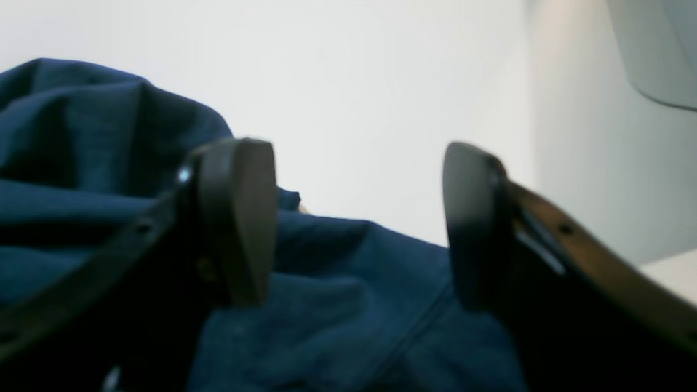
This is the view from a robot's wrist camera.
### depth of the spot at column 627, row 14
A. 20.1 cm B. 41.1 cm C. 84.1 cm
B. 41.1 cm

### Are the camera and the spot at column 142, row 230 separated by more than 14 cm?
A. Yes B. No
B. No

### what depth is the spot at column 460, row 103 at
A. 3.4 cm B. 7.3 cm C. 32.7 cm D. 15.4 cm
C. 32.7 cm

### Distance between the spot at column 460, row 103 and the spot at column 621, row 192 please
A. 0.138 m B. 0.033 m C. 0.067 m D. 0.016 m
A. 0.138 m

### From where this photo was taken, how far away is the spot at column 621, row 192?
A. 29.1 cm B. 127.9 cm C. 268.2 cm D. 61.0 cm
A. 29.1 cm

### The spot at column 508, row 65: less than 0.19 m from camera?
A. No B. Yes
A. No

